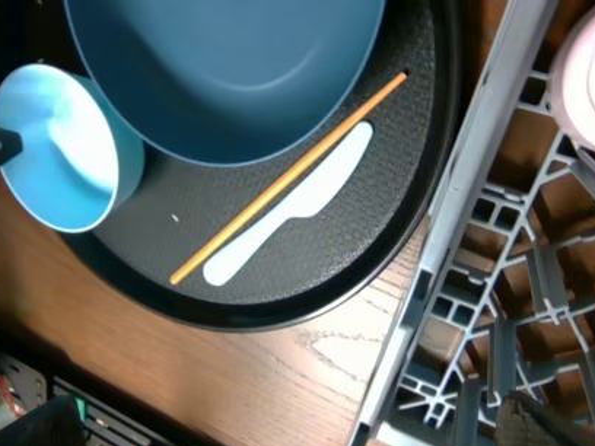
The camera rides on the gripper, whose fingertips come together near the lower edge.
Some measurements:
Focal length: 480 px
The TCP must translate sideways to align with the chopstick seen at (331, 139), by 2.5 centimeters to the right.
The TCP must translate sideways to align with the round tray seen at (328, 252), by 2.5 centimeters to the right.
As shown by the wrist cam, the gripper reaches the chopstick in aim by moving up.
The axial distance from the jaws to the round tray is 23.3 centimeters.
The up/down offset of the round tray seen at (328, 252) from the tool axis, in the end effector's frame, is 6.2 centimeters down.
